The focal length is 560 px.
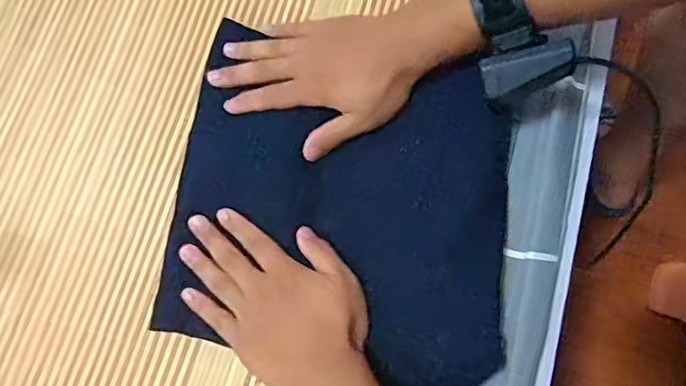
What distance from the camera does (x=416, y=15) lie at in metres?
0.418

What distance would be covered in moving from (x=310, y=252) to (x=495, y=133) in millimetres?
181

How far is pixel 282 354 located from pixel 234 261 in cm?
8.6

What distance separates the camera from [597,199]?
0.841 metres

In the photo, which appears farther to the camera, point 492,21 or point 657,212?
point 657,212

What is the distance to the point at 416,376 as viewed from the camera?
1.431 feet

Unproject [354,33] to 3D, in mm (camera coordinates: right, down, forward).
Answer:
(11, -129, 446)

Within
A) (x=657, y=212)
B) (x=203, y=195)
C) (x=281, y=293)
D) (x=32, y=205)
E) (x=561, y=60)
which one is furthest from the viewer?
(x=657, y=212)

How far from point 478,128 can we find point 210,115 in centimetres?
22.4

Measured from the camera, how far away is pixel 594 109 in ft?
1.587

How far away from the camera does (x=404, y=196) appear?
0.467 metres

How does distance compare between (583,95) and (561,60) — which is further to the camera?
(583,95)

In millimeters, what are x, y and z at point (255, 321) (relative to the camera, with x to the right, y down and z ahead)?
(-62, 94, 433)

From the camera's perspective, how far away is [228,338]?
1.463 ft

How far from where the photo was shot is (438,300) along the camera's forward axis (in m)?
0.455

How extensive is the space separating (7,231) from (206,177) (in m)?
0.220

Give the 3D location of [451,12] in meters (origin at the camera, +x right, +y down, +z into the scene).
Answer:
(0.081, -0.134, 0.403)

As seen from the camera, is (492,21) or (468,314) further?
(468,314)

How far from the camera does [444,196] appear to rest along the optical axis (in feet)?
1.529

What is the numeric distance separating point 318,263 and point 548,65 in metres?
0.224

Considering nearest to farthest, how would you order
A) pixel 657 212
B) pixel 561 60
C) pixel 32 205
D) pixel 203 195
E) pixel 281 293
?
pixel 561 60 < pixel 281 293 < pixel 203 195 < pixel 32 205 < pixel 657 212

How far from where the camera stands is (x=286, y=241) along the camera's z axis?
0.457 m

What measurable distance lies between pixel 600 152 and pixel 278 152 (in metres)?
0.552
